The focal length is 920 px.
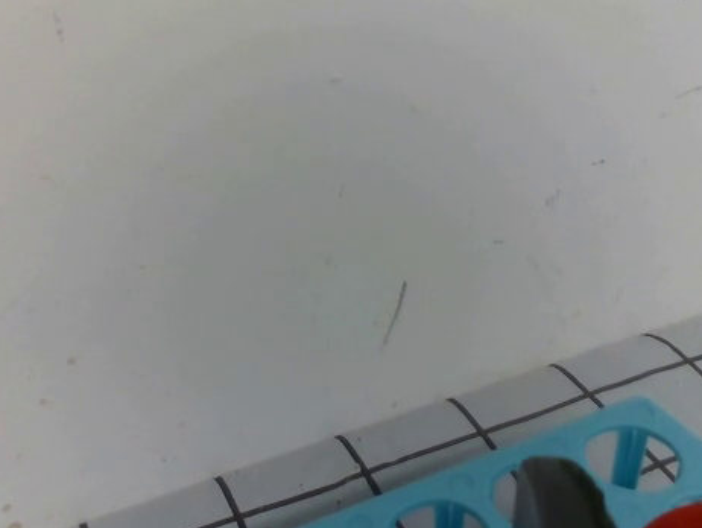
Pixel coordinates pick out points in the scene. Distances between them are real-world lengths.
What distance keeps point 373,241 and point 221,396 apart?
85mm

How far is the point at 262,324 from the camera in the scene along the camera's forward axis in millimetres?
348

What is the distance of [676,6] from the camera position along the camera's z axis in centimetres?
37.1

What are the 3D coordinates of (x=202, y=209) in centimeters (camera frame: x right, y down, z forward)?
(-5.0, -1.8, 31.2)

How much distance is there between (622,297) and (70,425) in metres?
0.272

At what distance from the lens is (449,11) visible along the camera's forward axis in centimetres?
31.8

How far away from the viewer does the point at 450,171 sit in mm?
352

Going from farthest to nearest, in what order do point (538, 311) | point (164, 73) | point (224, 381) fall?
point (538, 311) > point (224, 381) > point (164, 73)

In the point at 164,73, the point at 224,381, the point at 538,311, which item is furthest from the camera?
the point at 538,311

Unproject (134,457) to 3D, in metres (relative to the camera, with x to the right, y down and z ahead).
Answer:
(-0.084, 0.075, 0.358)

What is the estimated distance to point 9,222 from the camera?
0.285 meters

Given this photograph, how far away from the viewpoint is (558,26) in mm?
346

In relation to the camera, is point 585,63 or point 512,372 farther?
point 512,372

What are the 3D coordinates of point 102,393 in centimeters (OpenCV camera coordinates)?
(-9.0, 4.7, 33.2)

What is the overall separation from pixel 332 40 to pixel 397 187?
0.065m

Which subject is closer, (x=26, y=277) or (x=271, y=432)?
(x=26, y=277)

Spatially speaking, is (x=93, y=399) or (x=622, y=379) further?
(x=622, y=379)

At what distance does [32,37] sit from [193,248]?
88 millimetres

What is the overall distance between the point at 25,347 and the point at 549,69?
215mm

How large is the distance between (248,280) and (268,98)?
69 mm

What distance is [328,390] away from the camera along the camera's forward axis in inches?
15.28

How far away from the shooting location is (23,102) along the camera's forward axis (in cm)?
26.9

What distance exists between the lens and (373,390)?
15.88 inches
